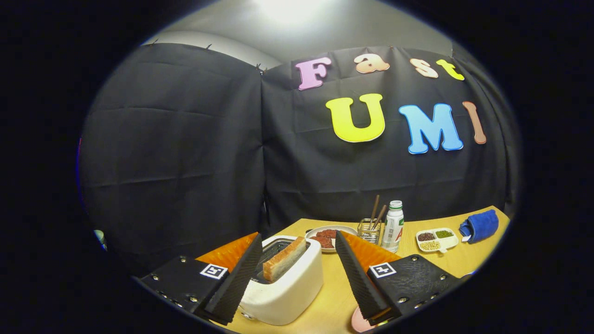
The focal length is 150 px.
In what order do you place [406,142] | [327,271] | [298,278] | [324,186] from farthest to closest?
1. [324,186]
2. [406,142]
3. [327,271]
4. [298,278]

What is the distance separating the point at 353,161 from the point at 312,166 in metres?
0.23

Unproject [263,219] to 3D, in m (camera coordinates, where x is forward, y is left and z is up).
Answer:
(0.964, 0.262, -0.361)

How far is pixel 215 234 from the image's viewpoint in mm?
655

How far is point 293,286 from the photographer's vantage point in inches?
5.45

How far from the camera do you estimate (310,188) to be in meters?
0.84

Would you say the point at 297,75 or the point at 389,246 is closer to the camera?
the point at 389,246

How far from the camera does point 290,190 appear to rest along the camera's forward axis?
2.950 feet

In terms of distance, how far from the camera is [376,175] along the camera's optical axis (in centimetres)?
67.6

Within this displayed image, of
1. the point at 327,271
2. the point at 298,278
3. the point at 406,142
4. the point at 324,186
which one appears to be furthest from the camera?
the point at 324,186

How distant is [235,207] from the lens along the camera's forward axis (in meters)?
0.79

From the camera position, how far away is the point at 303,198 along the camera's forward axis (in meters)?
0.86

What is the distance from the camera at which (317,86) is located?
79.4 centimetres

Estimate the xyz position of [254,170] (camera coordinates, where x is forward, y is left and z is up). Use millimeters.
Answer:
(908, 293, 23)

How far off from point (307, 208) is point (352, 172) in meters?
0.34

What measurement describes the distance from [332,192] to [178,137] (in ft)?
2.78

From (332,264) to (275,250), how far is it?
224 mm

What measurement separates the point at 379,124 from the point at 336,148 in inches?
10.66

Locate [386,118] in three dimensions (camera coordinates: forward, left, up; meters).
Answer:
(0.638, -0.427, 0.318)

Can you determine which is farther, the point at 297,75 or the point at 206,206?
the point at 297,75

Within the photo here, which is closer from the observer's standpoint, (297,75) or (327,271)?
(327,271)

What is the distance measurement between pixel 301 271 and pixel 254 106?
1.04m

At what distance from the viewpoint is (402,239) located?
0.40 metres
